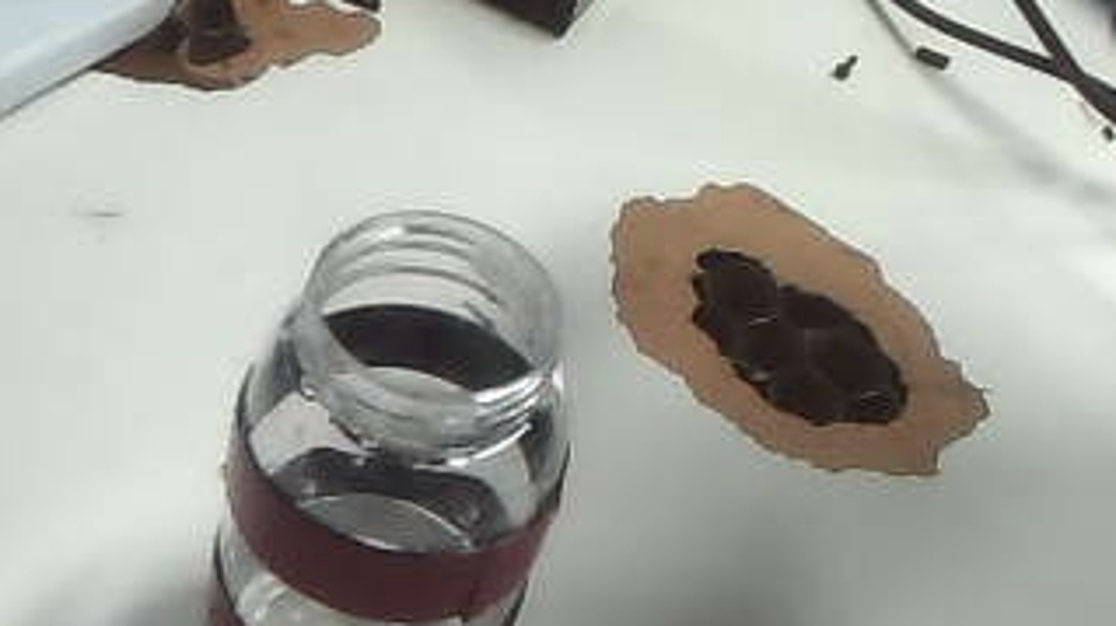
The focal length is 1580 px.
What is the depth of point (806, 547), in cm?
39.9
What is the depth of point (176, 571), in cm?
37.0
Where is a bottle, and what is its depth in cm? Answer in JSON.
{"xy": [404, 445], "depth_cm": 25.7}
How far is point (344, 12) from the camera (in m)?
0.512
